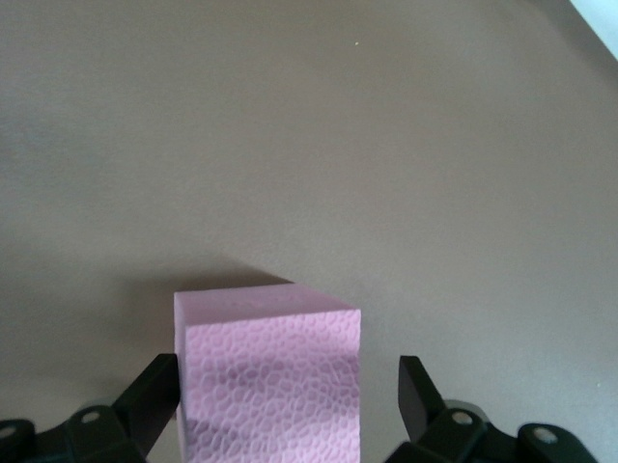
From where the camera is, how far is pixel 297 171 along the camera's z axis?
0.189m

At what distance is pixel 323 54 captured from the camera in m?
0.192

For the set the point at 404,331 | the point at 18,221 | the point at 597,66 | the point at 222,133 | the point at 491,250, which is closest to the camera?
the point at 18,221

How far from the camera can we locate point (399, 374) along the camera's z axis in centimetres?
14.9

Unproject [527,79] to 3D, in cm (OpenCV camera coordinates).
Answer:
(14.6, -10.6, 25.2)

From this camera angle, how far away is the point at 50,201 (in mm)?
148

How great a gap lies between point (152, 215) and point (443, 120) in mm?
172

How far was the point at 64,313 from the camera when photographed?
0.151 metres

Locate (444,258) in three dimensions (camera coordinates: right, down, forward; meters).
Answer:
(0.081, 0.014, 0.229)

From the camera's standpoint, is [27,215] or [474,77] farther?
[474,77]

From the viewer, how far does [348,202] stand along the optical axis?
201 mm

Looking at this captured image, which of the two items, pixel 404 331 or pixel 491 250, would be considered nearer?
pixel 404 331

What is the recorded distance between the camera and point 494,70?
24.0cm

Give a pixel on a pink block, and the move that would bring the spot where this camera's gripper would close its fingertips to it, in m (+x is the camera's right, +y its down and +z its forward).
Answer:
(267, 376), offset (-0.004, -0.017, -0.043)

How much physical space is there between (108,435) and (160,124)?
121 millimetres

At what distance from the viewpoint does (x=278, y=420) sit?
0.401 feet

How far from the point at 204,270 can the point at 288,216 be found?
1.89 inches

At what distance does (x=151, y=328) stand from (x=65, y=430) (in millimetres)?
66
